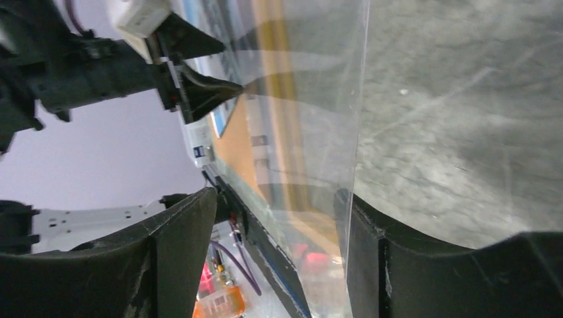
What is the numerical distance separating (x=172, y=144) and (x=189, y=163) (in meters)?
0.080

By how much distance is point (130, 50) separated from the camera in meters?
0.295

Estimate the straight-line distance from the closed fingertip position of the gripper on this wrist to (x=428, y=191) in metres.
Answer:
0.088

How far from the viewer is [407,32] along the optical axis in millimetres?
150

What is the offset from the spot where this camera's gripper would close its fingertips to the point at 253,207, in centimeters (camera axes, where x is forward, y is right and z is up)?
(34.6, -5.1, -6.6)

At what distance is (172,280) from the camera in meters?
0.094

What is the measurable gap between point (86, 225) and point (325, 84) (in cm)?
46.3

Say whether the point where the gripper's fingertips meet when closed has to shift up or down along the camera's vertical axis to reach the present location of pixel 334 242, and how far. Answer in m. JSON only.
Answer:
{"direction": "down", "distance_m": 0.061}

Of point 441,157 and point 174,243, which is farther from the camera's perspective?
point 441,157

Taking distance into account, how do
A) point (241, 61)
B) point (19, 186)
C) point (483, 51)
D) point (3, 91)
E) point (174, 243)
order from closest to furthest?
1. point (174, 243)
2. point (483, 51)
3. point (3, 91)
4. point (241, 61)
5. point (19, 186)

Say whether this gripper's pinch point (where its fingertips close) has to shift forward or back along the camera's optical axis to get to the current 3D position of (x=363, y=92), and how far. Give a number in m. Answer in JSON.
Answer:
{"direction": "forward", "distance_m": 0.041}

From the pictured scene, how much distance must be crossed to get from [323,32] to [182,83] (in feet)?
0.520

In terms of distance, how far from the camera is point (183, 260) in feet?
0.337

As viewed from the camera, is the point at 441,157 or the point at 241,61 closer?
the point at 441,157

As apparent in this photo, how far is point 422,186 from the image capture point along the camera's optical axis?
167mm

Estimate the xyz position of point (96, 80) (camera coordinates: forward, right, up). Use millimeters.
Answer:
(288, -192, 78)

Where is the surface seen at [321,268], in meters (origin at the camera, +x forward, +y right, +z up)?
(0.314, 0.038, -0.121)

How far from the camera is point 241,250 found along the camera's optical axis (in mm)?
668

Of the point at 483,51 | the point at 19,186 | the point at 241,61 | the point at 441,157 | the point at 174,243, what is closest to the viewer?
the point at 174,243

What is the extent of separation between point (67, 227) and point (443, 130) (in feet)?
1.765

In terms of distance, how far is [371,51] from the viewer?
0.576 ft

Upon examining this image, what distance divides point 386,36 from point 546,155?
9.7cm

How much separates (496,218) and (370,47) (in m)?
0.115

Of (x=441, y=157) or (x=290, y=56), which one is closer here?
(x=441, y=157)

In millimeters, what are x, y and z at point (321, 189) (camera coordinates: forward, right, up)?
(273, 32, -30)

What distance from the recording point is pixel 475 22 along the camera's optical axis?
0.120 m

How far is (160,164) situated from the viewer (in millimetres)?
830
